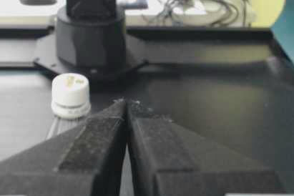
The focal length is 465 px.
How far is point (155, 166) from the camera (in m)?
0.093
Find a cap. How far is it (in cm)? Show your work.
Position in the image: (71, 94)
Edges: (70, 73), (70, 119)
Apparent size = 119 - 73 = 46 px
True size ≈ 3.8 cm
Distance = focal length × true size / apparent size = 465 × 3.8 / 46 = 38.4 cm
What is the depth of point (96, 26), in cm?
80.9
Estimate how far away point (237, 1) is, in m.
1.535
